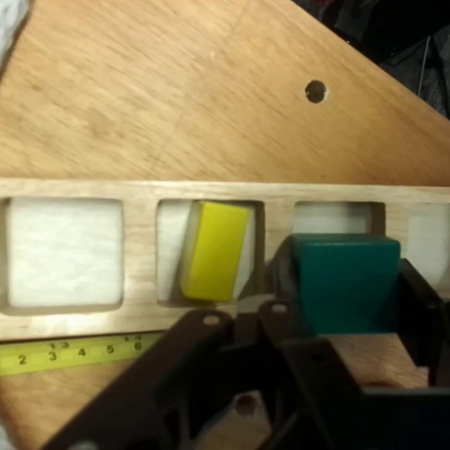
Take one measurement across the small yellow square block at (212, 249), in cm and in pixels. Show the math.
Real span ≈ 3.2 cm
Endpoints: (202, 299), (222, 204)
Span in pixels = √((222 - 202)² + (299 - 204)²) = 97 px
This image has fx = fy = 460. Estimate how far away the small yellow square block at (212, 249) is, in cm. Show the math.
Depth = focal length · real span / span in pixels = 460 · 3.2 / 97 = 15.2 cm
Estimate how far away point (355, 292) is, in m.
0.15
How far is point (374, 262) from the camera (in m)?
0.15
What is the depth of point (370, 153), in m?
0.20
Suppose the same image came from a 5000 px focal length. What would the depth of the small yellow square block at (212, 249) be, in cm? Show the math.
Depth = focal length · real span / span in pixels = 5000 · 3.2 / 97 = 164.9 cm
